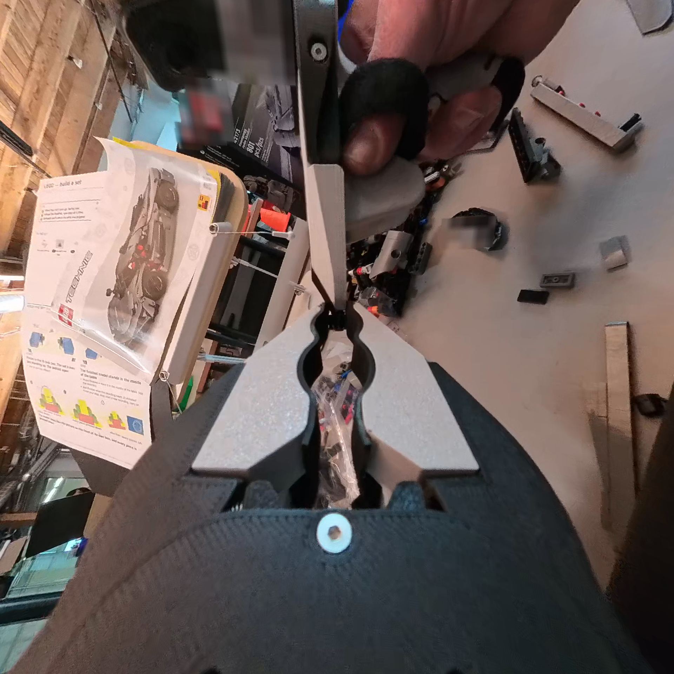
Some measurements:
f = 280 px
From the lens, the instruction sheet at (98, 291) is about 370 mm away.
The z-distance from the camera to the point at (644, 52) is 167 mm.
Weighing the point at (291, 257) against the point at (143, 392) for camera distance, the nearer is the point at (143, 392).
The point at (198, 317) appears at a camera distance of 354 mm.
